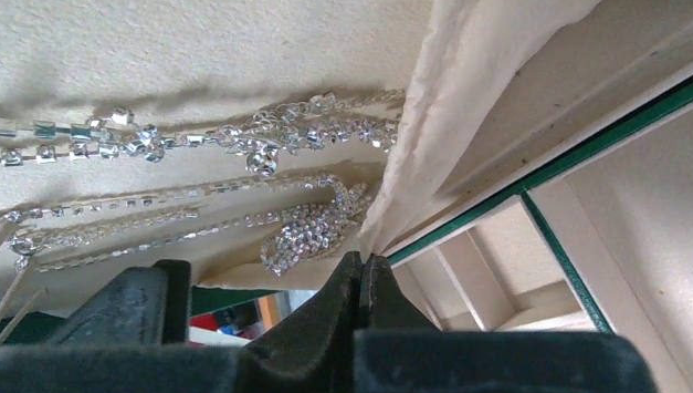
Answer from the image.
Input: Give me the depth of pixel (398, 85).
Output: I'd say 124 millimetres.
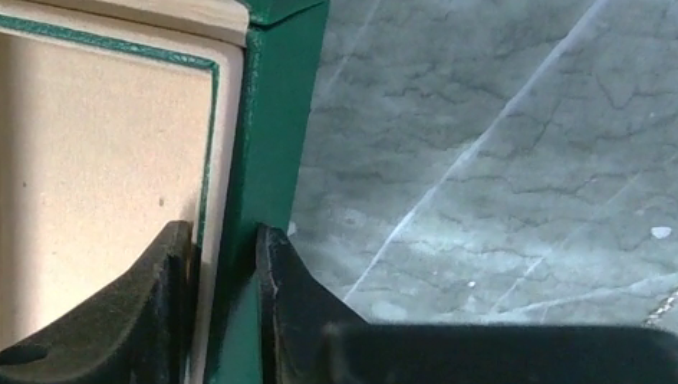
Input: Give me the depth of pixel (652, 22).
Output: I'd say 150 millimetres.
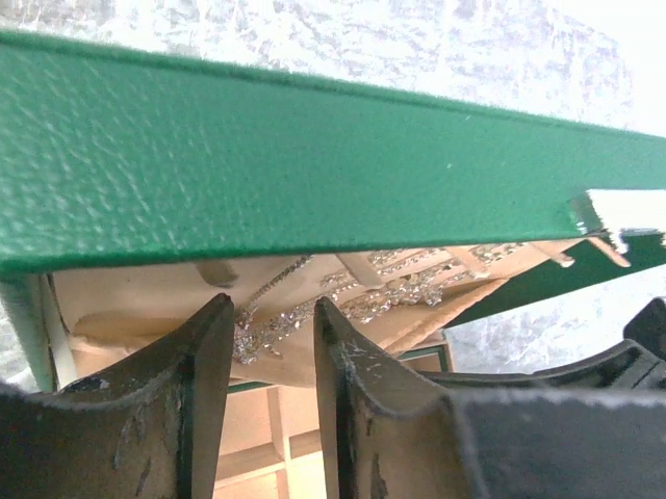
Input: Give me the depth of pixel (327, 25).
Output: I'd say 375 millimetres.
